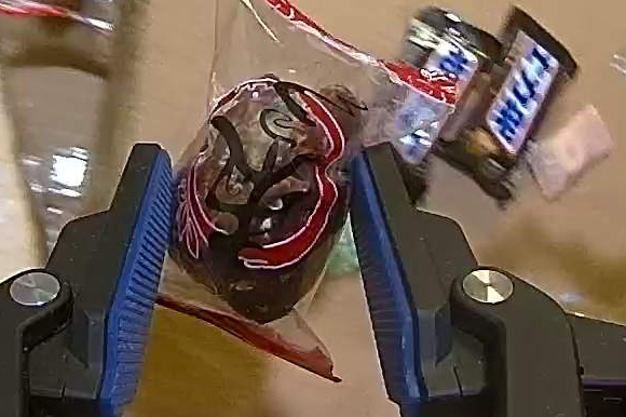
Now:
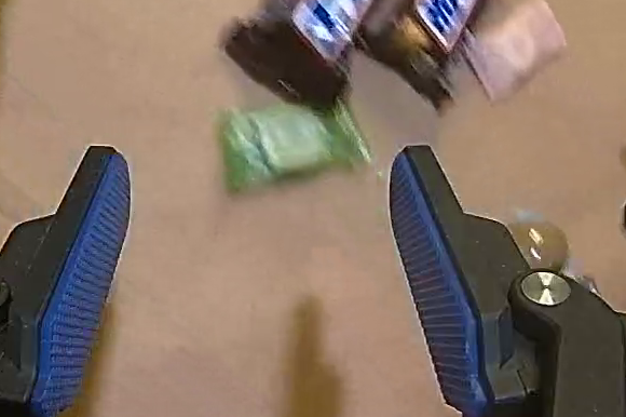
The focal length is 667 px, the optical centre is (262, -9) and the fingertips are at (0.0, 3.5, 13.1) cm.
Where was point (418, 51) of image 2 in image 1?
[486, 157]
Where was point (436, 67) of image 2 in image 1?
[502, 171]
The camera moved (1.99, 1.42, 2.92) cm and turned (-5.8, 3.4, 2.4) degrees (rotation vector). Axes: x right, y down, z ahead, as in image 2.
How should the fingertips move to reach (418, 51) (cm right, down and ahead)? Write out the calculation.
Match in image 1: (486, 157)
Lens distortion: too large to triangulate
Depth by eye ≈ 20.9 cm
Right of the camera = (x − centre x) × depth / focal length = (418 − 262) × 20.9 / 667 = 4.9 cm
Down from the camera = (y − centre y) × depth / focal length = (51 − (-9)) × 20.9 / 667 = 1.9 cm
Offset = (right, down, depth) − fingertips = (4.9, 1.9, 20.9) − (0.0, 3.5, 13.1) = (4.9, -1.6, 7.8) cm
If I closed now, would that point be between the fingertips? no
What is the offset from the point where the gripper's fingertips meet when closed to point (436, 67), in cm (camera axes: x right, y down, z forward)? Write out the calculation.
Match in image 1: (502, 171)
Lens distortion: too large to triangulate
Depth by eye ≈ 20.9 cm
Right of the camera ≈ 5.6 cm
Down from the camera ≈ 2.5 cm
Offset = (right, down, depth) − fingertips = (5.6, 2.5, 20.9) − (0.0, 3.5, 13.1) = (5.6, -1.0, 7.8) cm
If I closed now, would that point be between the fingertips? no
